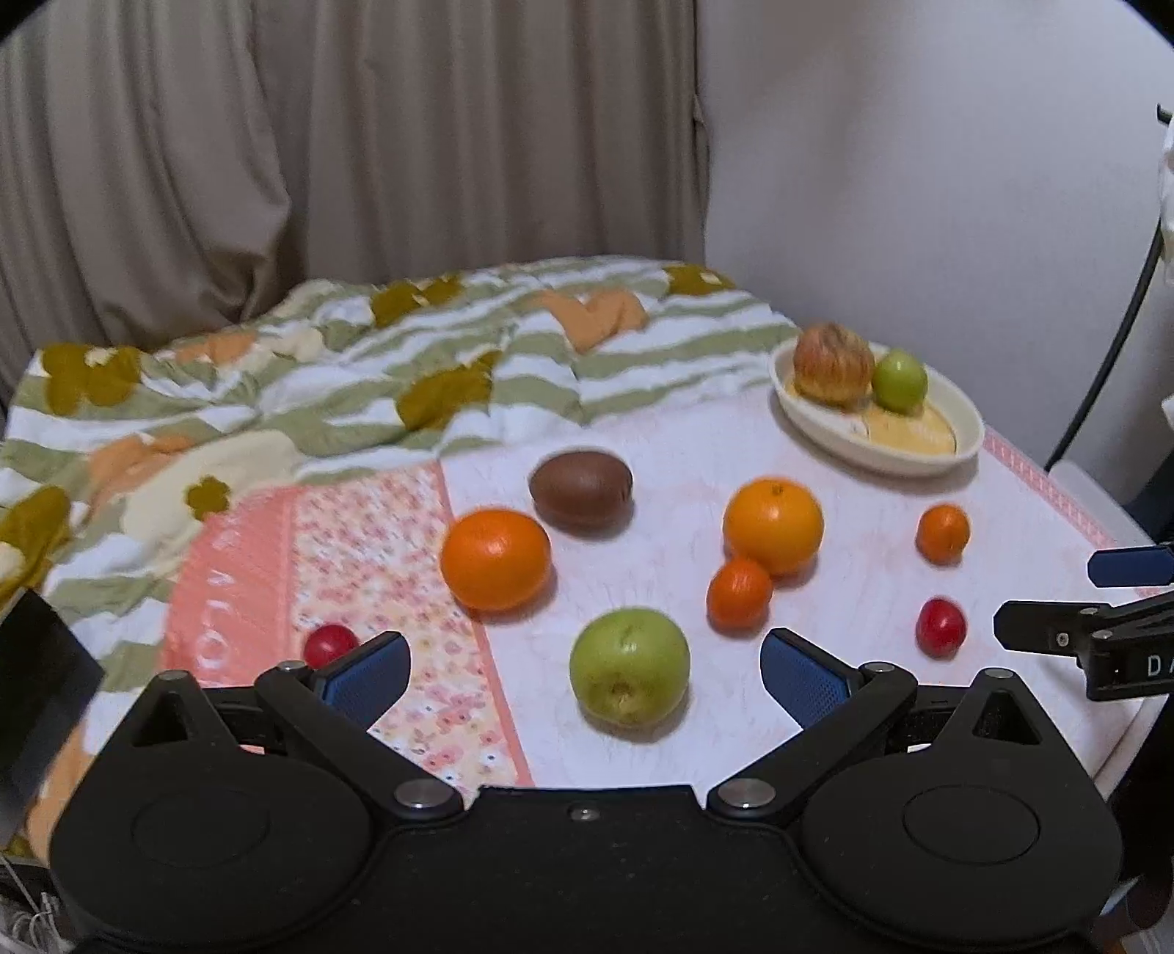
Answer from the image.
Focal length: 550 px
Which is shorter in length in real life, the small green apple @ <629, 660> or the small red fruit @ <939, 621>? Answer: The small red fruit.
In the photo, does the small red fruit @ <939, 621> lie right or left of the small green apple? Answer: Right.
To reach the small green apple in this image, which way should the cream plate @ <837, 432> go vertically? Answer: Down.
With the small green apple as reference, answer right or left: where is the cream plate @ <837, 432> in the image? Answer: Right.
Considering only the image's vertical axis, to reach the small red fruit @ <939, 621>, which way does the cream plate @ <837, 432> need to move? Answer: Down.
Quick one: is the cream plate @ <837, 432> closer to the lens than the small green apple, or farther? Answer: Farther.
